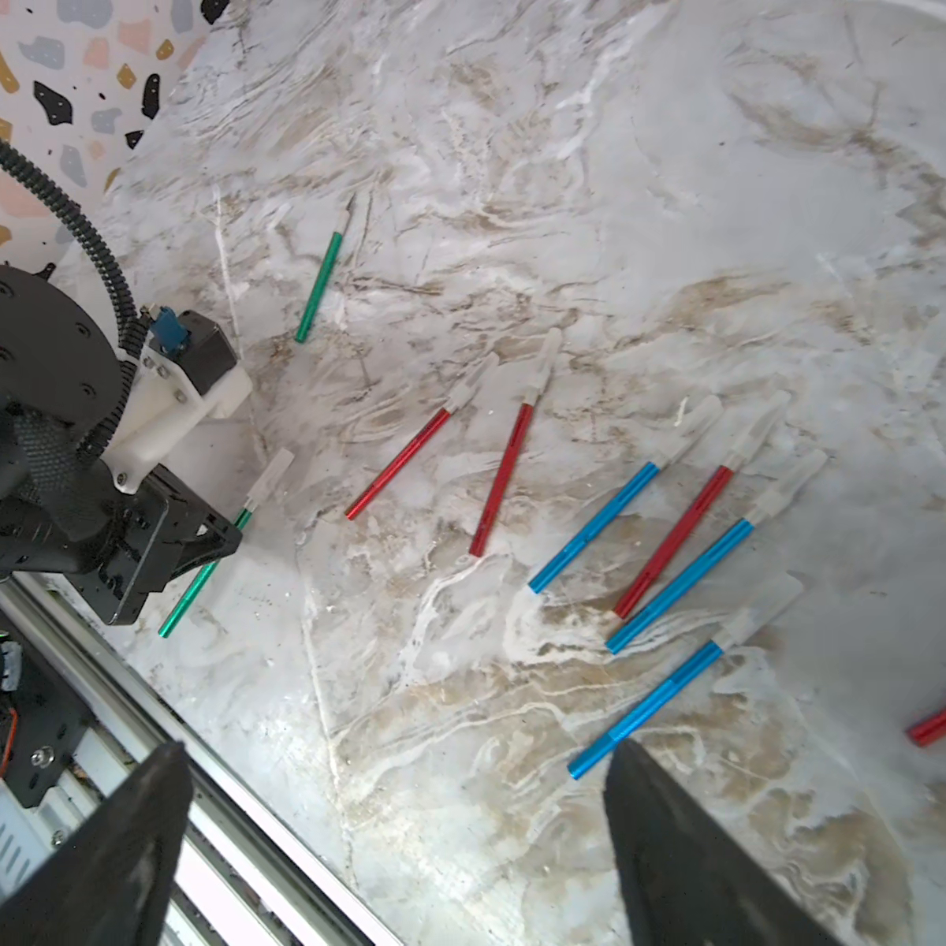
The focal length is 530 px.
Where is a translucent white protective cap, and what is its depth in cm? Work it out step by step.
Pixel: (749, 441)
Opposite edges: (728, 468), (787, 393)
Apparent size = √((787 − 728)² + (468 − 393)²) = 95 px
Actual size ≈ 4.9 cm
Distance from the camera = focal length × actual size / apparent size = 530 × 4.9 / 95 = 27.3 cm
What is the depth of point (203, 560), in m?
0.35
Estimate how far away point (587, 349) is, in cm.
33.8
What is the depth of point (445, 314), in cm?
38.2
